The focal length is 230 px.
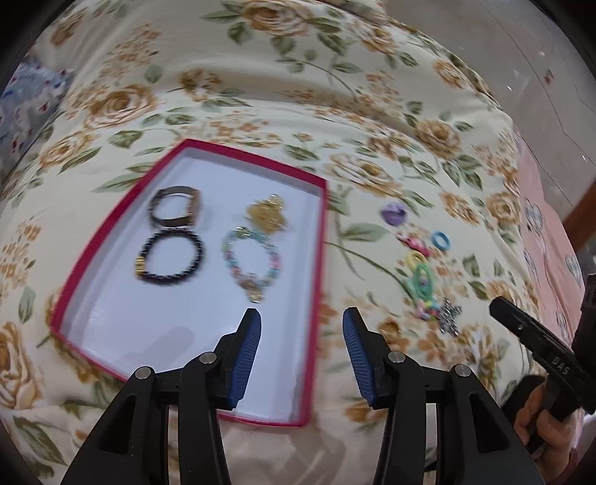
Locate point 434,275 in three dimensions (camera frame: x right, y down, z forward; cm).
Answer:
(18.8, 2.8, 28.8)

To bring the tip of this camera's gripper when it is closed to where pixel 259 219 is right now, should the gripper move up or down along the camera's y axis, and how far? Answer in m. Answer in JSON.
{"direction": "up", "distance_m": 0.073}

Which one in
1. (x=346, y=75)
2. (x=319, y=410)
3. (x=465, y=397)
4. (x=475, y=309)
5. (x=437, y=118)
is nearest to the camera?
(x=465, y=397)

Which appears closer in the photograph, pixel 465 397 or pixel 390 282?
pixel 465 397

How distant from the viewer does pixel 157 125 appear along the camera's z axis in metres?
0.319

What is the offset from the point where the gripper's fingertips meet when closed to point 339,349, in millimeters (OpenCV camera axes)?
(34, 48, 60)

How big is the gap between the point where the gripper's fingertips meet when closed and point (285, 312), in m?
0.074

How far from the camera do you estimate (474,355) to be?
8.30 inches

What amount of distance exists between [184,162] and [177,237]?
13.3 centimetres

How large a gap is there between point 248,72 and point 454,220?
54.6cm

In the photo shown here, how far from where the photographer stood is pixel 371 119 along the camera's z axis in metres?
0.523

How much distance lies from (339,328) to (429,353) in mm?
106

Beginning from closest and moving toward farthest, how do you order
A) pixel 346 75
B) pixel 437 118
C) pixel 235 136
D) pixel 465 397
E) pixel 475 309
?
pixel 465 397 → pixel 475 309 → pixel 235 136 → pixel 346 75 → pixel 437 118

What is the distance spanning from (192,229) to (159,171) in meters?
0.096

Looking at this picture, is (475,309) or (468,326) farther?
(475,309)

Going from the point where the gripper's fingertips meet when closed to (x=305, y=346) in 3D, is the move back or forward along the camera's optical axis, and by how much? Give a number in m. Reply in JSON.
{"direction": "forward", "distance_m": 0.051}

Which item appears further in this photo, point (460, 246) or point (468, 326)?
point (460, 246)

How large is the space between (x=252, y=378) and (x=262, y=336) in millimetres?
37

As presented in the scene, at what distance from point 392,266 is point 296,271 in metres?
0.127

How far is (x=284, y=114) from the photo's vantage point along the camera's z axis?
424mm

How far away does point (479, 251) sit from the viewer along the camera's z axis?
36.8 centimetres

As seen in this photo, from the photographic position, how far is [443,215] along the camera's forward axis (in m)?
0.392

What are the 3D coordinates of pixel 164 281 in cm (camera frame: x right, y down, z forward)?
(-12.2, 2.3, 17.6)

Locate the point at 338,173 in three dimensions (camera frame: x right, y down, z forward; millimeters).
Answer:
(59, -135, 358)

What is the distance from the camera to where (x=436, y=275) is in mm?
288

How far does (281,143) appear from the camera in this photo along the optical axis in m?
0.366

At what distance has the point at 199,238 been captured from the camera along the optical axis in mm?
213
